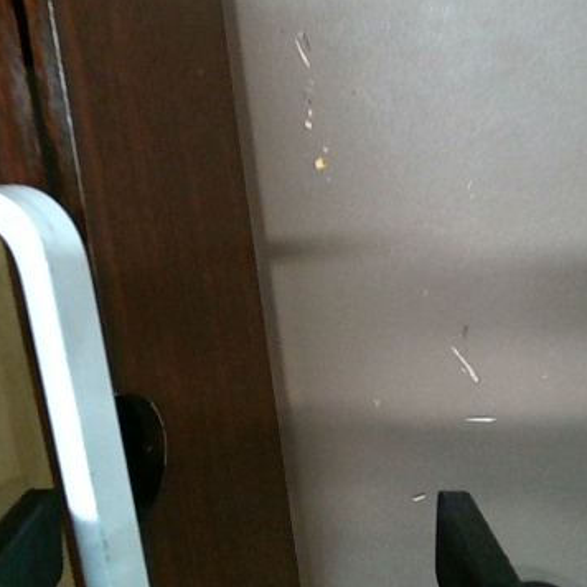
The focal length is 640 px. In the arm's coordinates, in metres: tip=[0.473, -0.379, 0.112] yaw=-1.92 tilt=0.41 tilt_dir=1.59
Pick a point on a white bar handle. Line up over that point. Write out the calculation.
White bar handle: pixel (63, 356)
Going straight down, the gripper lands at: (371, 350)
Offset right in the picture ≈ -0.023 m
Offset up in the picture ≈ 0.051 m
Picture right, in the arm's axes = (cos(yaw), sin(yaw)) = (cos(-1.92), sin(-1.92)) = (-0.342, -0.940)
Picture up, in the arm's axes = (-sin(yaw), cos(yaw)) = (0.940, -0.342)
Move = offset right · picture right + offset up · picture up = -0.023 · (-0.342, -0.940) + 0.051 · (0.940, -0.342) = (0.056, 0.004) m
New position = tip + move = (0.473, -0.379) + (0.056, 0.004) = (0.529, -0.375) m
Length of the move = √(0.056² + 0.004²) = 0.056 m
Lined up to begin with (within 0.02 m)? 0.056 ≥ 0.02, so no
